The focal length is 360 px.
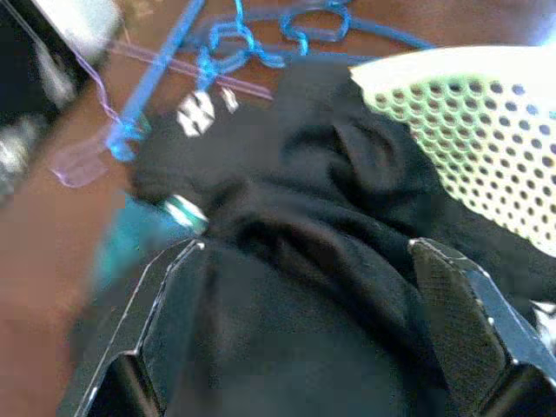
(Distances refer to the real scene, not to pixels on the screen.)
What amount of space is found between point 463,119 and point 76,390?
0.258 meters

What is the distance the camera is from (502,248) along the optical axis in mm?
259

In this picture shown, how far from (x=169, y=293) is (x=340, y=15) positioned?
1.475 ft

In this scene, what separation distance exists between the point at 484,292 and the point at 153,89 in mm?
426

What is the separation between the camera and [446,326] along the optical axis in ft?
0.287

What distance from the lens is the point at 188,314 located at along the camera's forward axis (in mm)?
85

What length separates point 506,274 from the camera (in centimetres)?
25.3

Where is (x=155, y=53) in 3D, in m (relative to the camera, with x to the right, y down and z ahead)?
(-0.162, -0.200, 0.462)

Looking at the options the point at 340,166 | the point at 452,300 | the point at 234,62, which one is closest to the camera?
the point at 452,300

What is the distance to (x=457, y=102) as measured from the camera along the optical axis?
23.0 centimetres

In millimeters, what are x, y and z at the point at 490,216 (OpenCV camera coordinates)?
(163, 8, 276)

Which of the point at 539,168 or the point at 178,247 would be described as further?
the point at 539,168

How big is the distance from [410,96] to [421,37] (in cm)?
20.9

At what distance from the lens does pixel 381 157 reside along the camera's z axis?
20.0cm

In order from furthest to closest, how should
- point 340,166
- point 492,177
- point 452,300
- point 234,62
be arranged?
point 234,62 → point 492,177 → point 340,166 → point 452,300

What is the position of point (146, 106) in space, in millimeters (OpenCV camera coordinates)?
(-152, -114, 403)

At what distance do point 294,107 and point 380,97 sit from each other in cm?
6.9

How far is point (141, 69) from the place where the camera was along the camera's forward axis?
44.9 centimetres

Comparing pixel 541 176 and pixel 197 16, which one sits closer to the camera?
pixel 541 176

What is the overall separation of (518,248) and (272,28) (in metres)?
0.367

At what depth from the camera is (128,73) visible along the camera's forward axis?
45.0cm

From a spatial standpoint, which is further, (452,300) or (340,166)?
(340,166)

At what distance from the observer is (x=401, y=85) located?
0.226m
